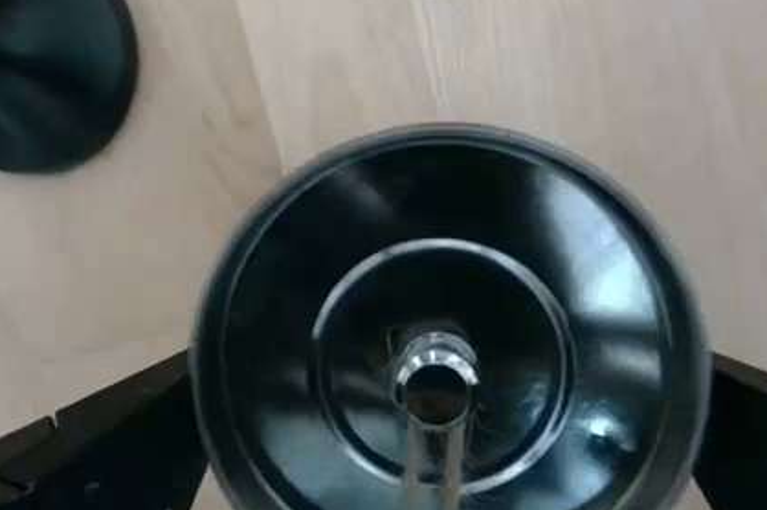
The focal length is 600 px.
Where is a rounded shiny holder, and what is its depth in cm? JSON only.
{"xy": [448, 241], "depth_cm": 8.6}
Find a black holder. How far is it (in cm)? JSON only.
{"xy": [13, 22], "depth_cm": 16.4}
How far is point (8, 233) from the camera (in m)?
0.20
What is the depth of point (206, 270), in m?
0.19
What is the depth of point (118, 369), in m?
0.20
